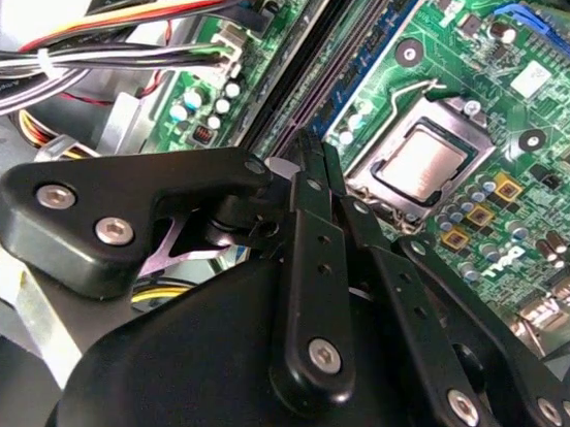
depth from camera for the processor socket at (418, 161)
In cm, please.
about 19.3 cm
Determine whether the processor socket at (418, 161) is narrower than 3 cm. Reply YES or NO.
NO
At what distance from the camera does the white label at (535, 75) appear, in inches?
about 6.9 in
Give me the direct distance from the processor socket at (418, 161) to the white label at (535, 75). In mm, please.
about 60 mm
